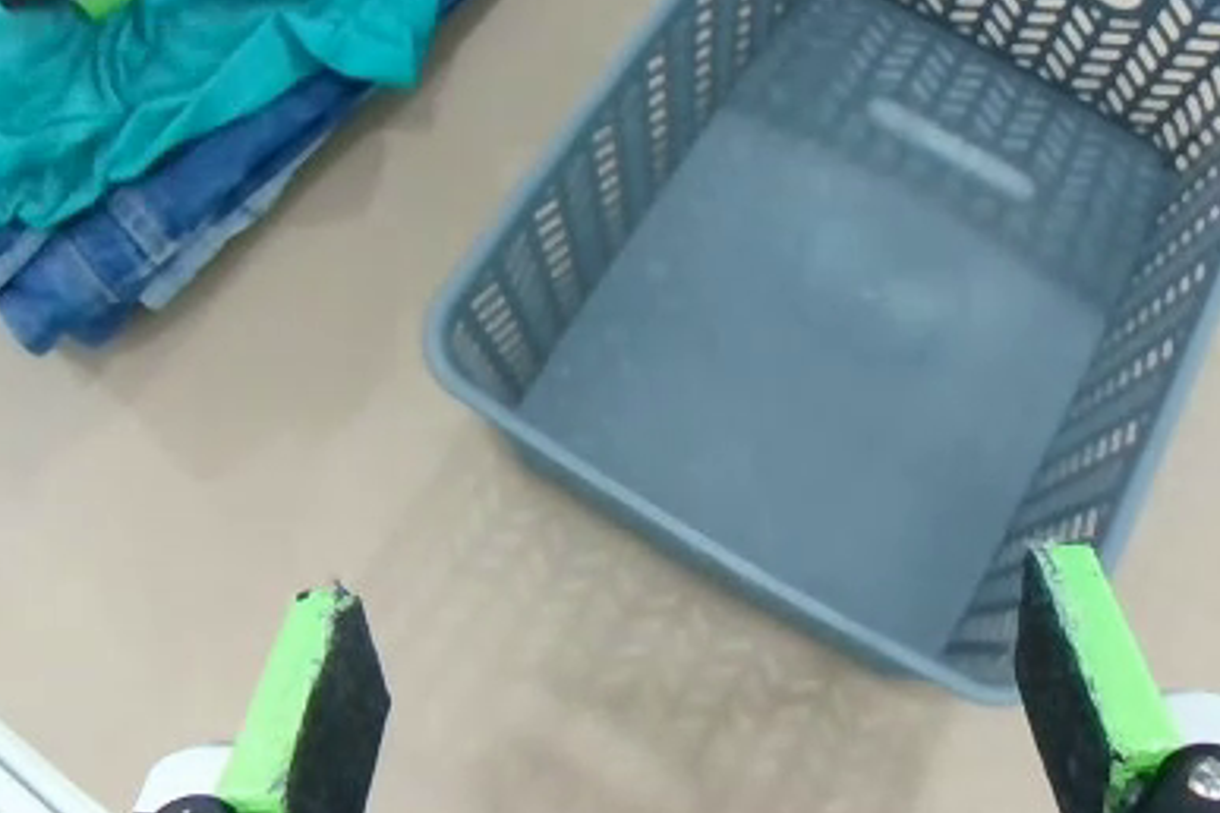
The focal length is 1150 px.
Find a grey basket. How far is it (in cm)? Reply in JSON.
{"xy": [852, 300], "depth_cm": 49.0}
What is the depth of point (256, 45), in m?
0.432
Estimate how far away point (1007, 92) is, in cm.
53.4
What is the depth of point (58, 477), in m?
0.436
